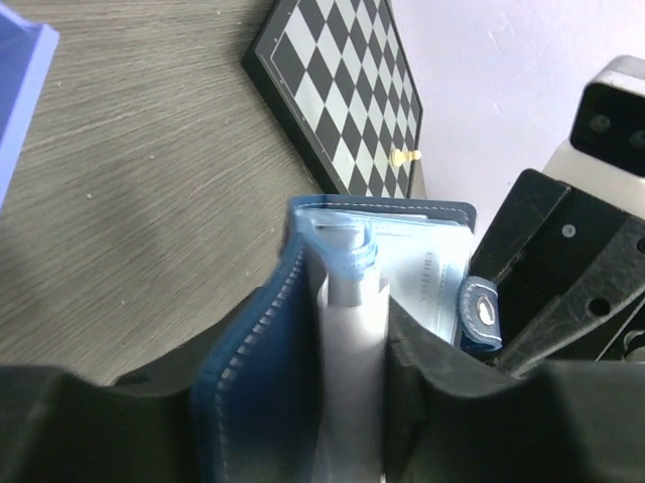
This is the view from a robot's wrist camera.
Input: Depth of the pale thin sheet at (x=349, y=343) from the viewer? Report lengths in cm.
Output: 8.7 centimetres
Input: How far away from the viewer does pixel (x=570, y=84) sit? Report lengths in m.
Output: 0.616 metres
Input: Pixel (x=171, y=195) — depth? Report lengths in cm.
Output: 24.5 centimetres
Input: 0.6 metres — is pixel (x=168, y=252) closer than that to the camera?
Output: yes
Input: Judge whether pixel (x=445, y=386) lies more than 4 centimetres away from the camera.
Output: yes
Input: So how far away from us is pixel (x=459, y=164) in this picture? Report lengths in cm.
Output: 73.1 centimetres
